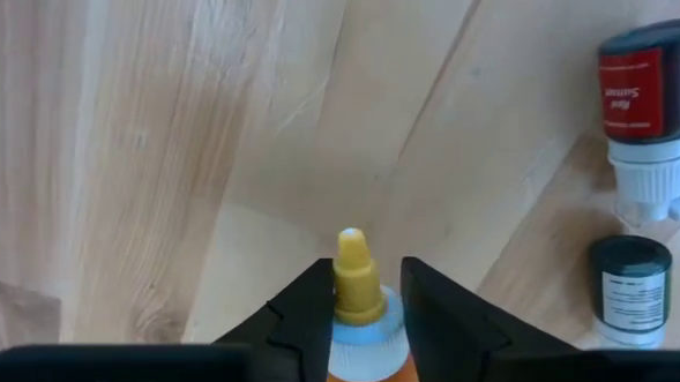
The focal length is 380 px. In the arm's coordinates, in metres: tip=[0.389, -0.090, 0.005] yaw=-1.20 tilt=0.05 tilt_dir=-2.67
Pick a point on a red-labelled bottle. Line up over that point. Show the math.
Red-labelled bottle: at (651, 115)
Spot straight below the gripper: (370, 276)
Gap right in the image ~ 0.062 m
Gap up in the image ~ 0.047 m
Image right, in the arm's axes = (cos(yaw), sin(yaw)) = (cos(-1.20), sin(-1.20)) = (0.362, -0.932)
Image up, in the arm's axes = (-sin(yaw), cos(yaw)) = (0.932, 0.362)
Move = gap right * image right + gap up * image up = 0.062 * (0.362, -0.932) + 0.047 * (0.932, 0.362) = (0.066, -0.041) m
Target = tip + move = (0.389, -0.090) + (0.066, -0.041) = (0.455, -0.131) m
Length of the move = sqrt(0.066**2 + (-0.041)**2) = 0.078 m
Already lined up (within 0.02 m)? 0.078 >= 0.02, so no
